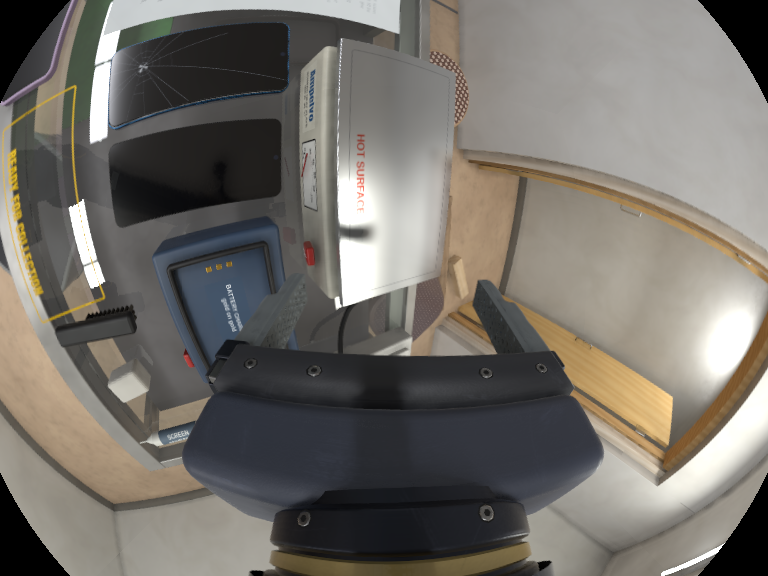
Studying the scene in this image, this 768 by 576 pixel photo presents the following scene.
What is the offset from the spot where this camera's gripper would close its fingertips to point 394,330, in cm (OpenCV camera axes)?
(1.0, 5.9, 19.9)

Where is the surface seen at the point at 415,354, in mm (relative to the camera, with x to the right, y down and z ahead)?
(253, 535, 2009)

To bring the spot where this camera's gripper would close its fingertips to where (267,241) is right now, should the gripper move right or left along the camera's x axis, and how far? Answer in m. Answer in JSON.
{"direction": "left", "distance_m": 0.090}

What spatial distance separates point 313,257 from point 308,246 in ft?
0.033

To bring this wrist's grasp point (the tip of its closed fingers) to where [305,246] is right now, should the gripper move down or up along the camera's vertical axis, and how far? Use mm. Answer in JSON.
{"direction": "up", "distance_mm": 36}

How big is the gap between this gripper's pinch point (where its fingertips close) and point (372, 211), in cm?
6.1

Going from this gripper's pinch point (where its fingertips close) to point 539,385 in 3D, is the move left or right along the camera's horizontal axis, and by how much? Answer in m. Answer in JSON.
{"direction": "right", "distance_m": 0.042}

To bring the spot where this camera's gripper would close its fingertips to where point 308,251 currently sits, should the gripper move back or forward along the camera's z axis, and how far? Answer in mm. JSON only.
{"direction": "forward", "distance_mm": 37}

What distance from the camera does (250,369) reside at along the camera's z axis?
2.62 inches

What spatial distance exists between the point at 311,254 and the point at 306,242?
0.69 inches

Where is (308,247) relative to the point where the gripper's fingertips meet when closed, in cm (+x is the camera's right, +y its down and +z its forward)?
(-6.6, -3.4, 3.8)

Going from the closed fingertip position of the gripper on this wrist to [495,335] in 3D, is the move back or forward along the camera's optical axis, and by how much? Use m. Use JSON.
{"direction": "back", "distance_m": 0.035}

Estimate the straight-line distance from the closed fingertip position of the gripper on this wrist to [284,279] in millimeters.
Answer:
89

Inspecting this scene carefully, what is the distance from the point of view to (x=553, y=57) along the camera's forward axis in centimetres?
67.1

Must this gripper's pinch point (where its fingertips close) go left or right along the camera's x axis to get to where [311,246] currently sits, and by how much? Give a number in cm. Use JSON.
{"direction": "left", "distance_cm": 6.5}

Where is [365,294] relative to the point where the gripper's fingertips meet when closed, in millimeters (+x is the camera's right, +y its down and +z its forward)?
(-20, 4, 46)

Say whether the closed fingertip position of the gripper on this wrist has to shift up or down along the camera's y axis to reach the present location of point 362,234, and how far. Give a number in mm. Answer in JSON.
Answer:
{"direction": "up", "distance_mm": 40}

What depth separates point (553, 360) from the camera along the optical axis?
0.073m

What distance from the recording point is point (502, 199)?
186.6 cm
